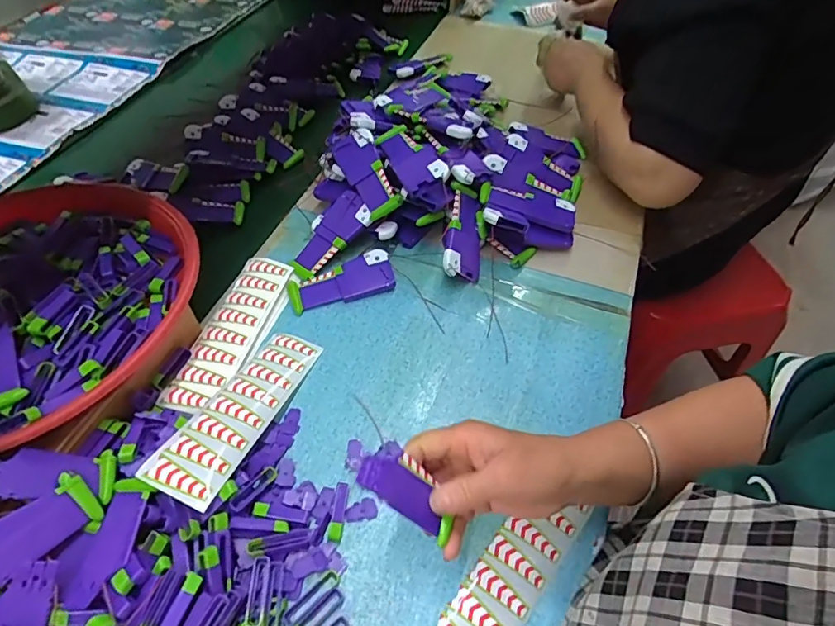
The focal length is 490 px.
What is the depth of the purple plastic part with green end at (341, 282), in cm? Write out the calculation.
Endpoints: (289, 299), (392, 266)
Real span ≈ 12.1 cm
Span in the image = √((392 - 289)² + (299 - 266)²) = 108 px
Distance = focal length × real span / span in the image = 490 × 12.1 / 108 = 54.9 cm
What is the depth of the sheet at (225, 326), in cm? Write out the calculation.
Endpoints: (277, 262), (183, 412)
Real span ≈ 18.6 cm
Span in the image = √((277 - 183)² + (412 - 262)²) = 177 px
Distance = focal length × real span / span in the image = 490 × 18.6 / 177 = 51.5 cm
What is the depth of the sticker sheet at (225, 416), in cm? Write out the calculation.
Endpoints: (289, 334), (168, 494)
Real span ≈ 18.2 cm
Span in the image = √((289 - 168)² + (494 - 334)²) = 201 px
Distance = focal length × real span / span in the image = 490 × 18.2 / 201 = 44.4 cm
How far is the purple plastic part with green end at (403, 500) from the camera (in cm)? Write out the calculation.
Endpoints: (363, 458), (452, 527)
Real span ≈ 7.6 cm
Span in the image = √((452 - 363)² + (527 - 458)²) = 113 px
Distance = focal length × real span / span in the image = 490 × 7.6 / 113 = 33.0 cm
